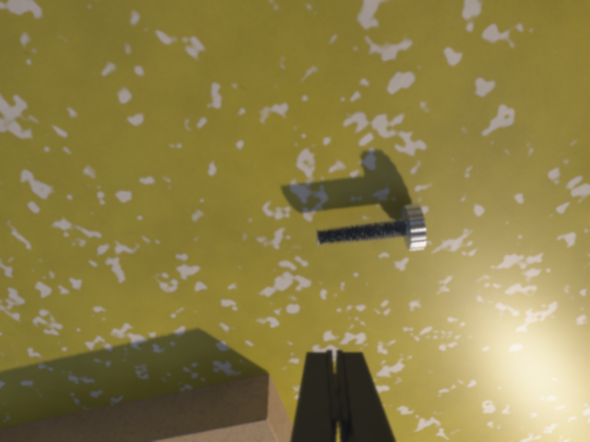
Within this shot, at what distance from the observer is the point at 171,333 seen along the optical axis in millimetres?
226

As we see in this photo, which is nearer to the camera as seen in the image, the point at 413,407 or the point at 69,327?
the point at 69,327

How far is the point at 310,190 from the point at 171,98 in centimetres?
6.6

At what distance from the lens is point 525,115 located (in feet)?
0.561

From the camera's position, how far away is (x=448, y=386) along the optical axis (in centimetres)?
24.9

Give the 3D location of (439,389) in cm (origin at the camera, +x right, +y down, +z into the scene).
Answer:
(8.2, 9.6, 25.0)

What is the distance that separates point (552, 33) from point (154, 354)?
0.229 m

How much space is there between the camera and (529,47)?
159mm

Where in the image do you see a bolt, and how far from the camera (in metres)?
(388, 229), 0.182 metres

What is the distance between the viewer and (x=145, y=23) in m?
0.153

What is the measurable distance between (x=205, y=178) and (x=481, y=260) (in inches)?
5.19

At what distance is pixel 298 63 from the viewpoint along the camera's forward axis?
0.525 feet

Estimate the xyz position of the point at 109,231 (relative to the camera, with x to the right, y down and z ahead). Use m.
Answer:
(-0.082, 0.005, 0.195)

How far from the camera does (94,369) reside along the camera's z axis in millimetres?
238

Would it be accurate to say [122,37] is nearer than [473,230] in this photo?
Yes

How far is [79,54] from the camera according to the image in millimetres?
158

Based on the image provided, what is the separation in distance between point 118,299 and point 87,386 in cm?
6.9

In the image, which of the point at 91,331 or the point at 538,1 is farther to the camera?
the point at 91,331
